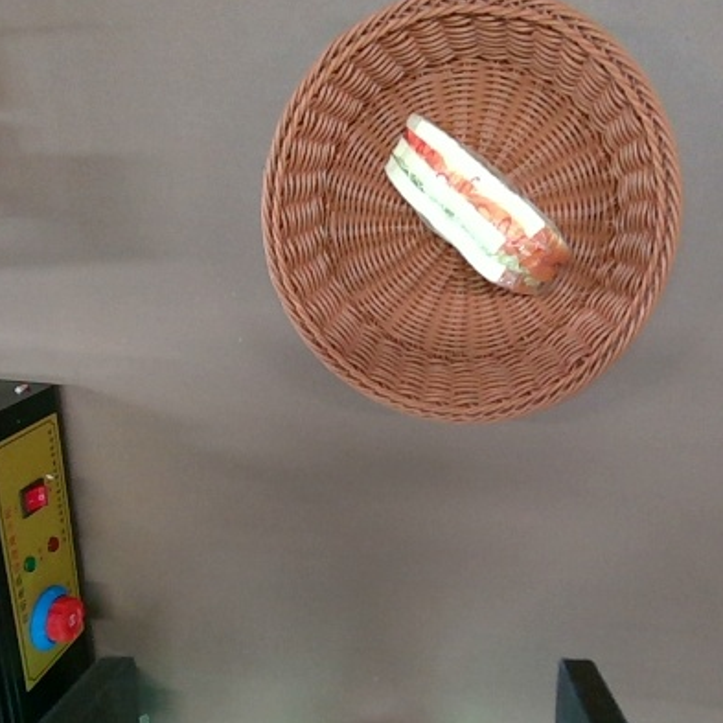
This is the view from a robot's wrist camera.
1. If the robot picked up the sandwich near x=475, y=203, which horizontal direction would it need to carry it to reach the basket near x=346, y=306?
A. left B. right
A. left
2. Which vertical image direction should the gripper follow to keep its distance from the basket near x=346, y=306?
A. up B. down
B. down
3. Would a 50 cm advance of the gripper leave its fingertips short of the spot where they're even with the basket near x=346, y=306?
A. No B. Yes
A. No
